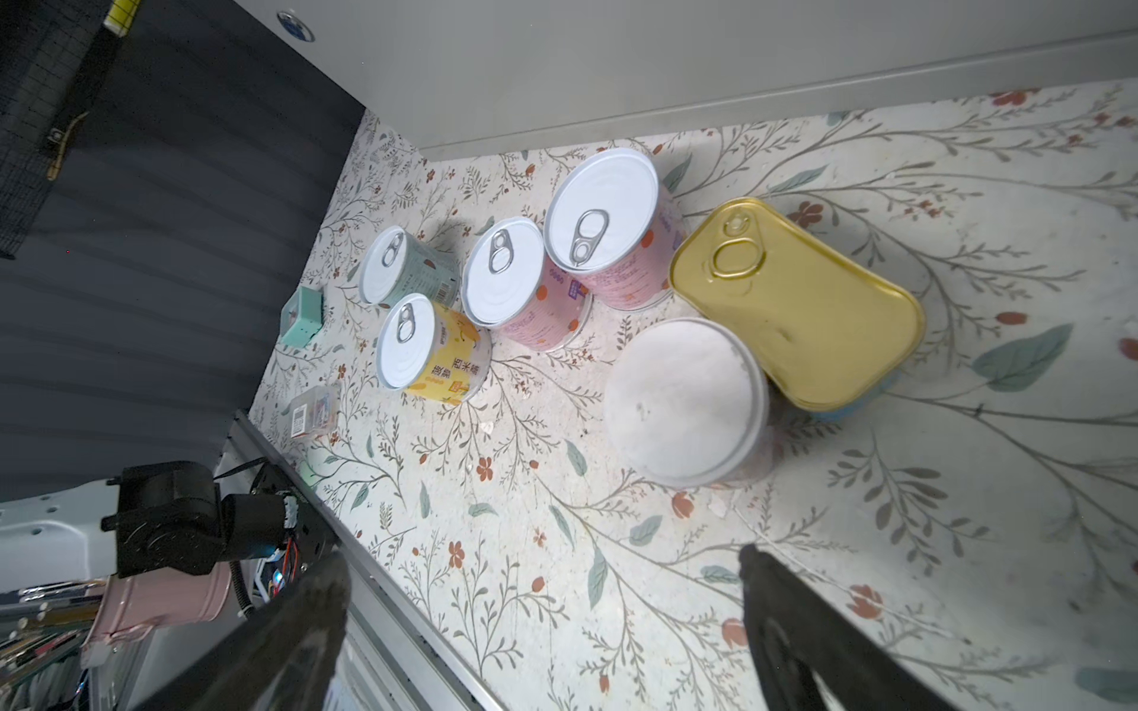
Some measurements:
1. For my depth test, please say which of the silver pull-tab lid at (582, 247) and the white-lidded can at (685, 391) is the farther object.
the silver pull-tab lid
